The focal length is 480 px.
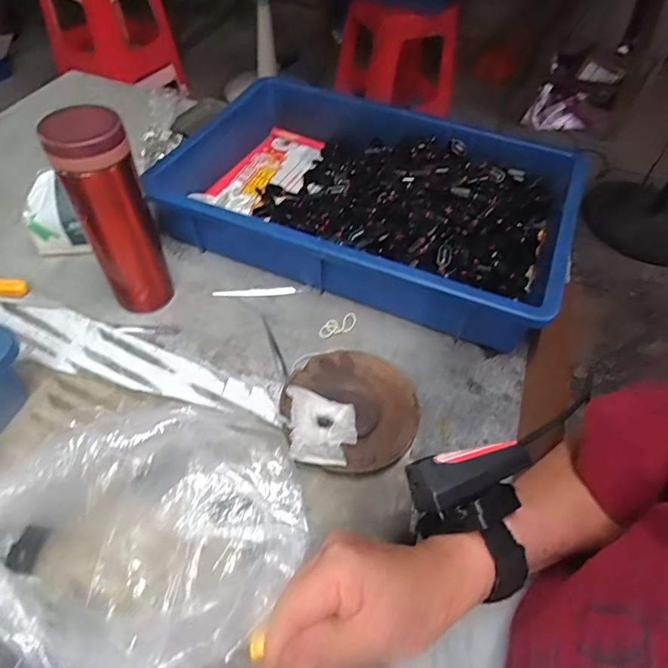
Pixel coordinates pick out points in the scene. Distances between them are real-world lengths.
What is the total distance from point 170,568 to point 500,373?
32.4 centimetres

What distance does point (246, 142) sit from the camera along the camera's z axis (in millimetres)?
644

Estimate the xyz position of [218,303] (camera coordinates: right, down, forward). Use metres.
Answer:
(-0.120, -0.032, 0.497)

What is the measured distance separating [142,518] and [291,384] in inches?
6.17

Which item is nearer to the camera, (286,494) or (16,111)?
(286,494)

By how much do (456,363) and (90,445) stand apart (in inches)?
12.73

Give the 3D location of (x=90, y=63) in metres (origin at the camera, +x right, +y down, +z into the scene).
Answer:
(-0.937, -1.042, 1.847)

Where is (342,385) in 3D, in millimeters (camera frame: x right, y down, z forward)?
(8, 47, 433)

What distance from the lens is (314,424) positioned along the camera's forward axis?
40.5 cm

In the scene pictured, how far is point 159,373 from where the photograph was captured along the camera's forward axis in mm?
444

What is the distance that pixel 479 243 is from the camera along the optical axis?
49.8cm

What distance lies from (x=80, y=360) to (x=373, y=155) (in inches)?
16.05

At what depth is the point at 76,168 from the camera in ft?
1.184

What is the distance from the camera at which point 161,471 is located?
0.358 meters

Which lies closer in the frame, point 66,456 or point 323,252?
point 66,456

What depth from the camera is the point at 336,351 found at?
0.455m

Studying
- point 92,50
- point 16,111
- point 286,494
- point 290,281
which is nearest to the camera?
point 286,494

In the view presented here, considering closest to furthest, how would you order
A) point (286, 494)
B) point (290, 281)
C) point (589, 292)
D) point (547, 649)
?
point (547, 649), point (286, 494), point (290, 281), point (589, 292)

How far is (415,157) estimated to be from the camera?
0.565 meters

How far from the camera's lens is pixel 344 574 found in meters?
0.242

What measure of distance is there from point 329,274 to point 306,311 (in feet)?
0.157

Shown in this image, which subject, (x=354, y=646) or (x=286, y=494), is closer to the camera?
(x=354, y=646)

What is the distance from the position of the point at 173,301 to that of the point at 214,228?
0.086 metres
